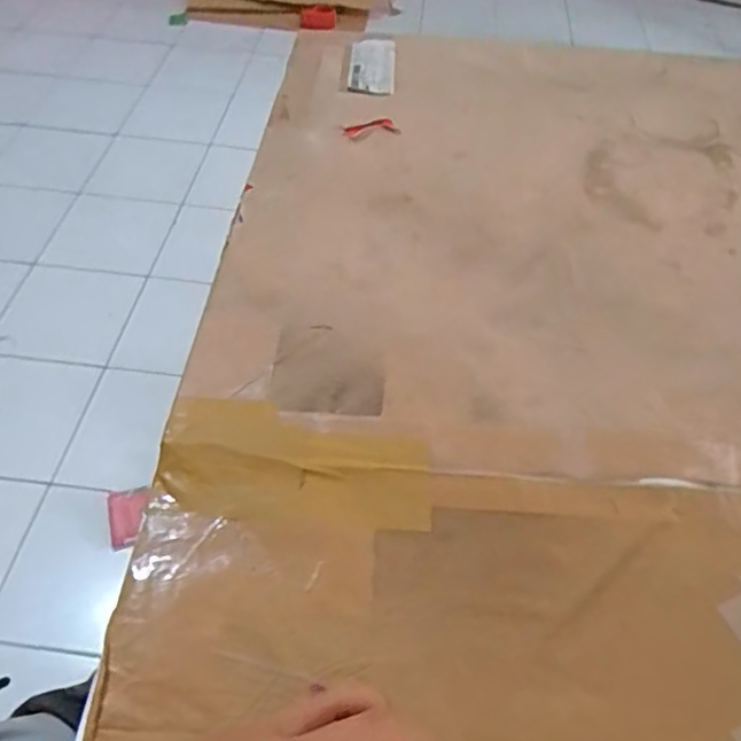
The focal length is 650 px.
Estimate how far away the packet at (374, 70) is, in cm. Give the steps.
Endpoints: (371, 38), (371, 94)
Actual size: about 4.9 cm
Size in the image = 94 - 38 = 56 px
Depth = focal length * actual size / size in the image = 650 * 4.9 / 56 = 56.9 cm
